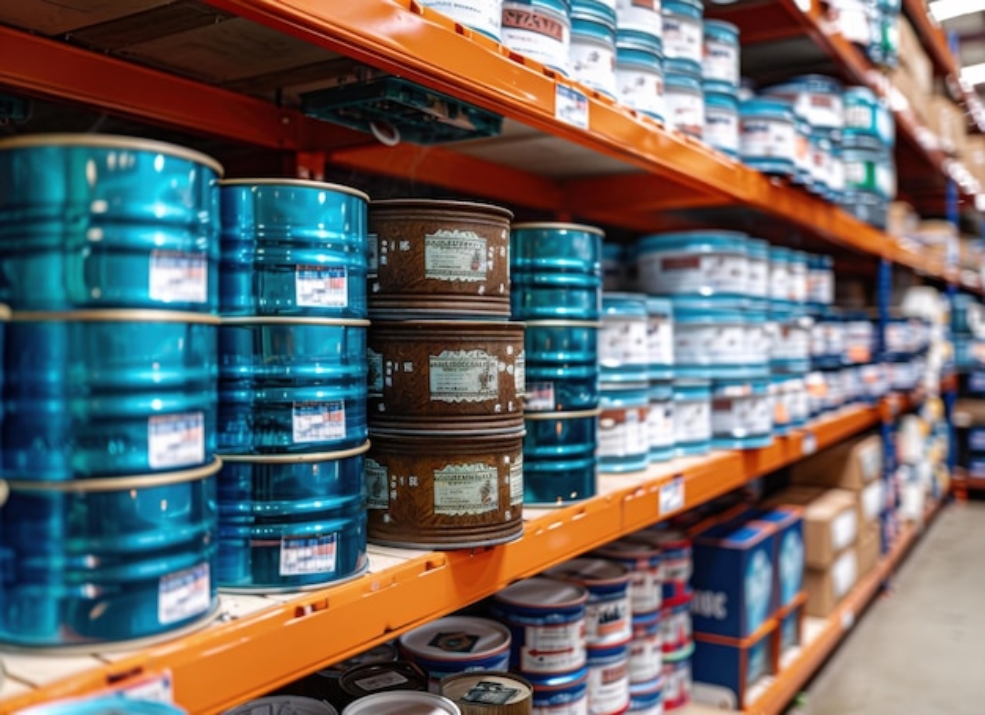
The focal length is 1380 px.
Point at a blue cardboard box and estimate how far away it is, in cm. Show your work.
Pixel: (734, 578)
Opposite edges: (721, 635), (745, 523)
Size in pixels = √((745 − 721)² + (635 − 523)²) = 115 px
Real size ≈ 26.2 cm
Distance = focal length × real size / size in pixels = 1380 × 26.2 / 115 = 314.4 cm
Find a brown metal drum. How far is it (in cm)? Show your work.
Pixel: (446, 375)
Opposite edges: (370, 375), (523, 377)
Size in pixels = √((523 − 370)² + (377 − 375)²) = 153 px
Real size ≈ 21.2 cm
Distance = focal length × real size / size in pixels = 1380 × 21.2 / 153 = 191.2 cm
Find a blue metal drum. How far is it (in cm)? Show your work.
Pixel: (293, 249)
Opposite edges: (222, 229), (365, 270)
Size in pixels = √((365 − 222)² + (270 − 229)²) = 149 px
Real size ≈ 18.5 cm
Distance = focal length × real size / size in pixels = 1380 × 18.5 / 149 = 171.3 cm
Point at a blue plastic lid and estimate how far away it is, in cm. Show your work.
Pixel: (696, 241)
Opposite edges: (638, 241), (746, 241)
Size in pixels = 746 − 638 = 108 px
Real size ≈ 23.5 cm
Distance = focal length × real size / size in pixels = 1380 × 23.5 / 108 = 300.3 cm
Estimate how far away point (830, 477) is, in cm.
439.4
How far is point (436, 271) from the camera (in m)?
1.916
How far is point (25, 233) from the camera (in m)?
1.487
